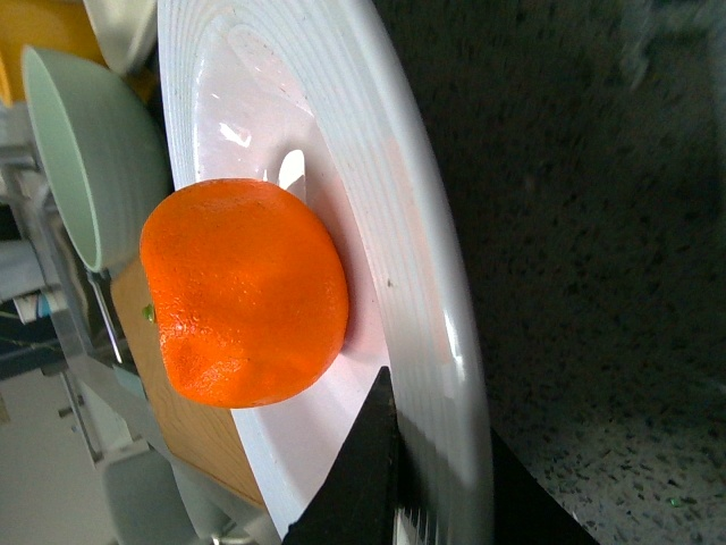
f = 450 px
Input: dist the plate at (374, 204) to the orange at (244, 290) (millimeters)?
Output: About 68 millimeters.
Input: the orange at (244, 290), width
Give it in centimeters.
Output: Something like 6 centimeters.
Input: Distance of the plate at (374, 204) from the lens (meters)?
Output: That's 0.07 meters.
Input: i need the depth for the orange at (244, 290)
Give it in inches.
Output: It's roughly 5 inches from the lens.
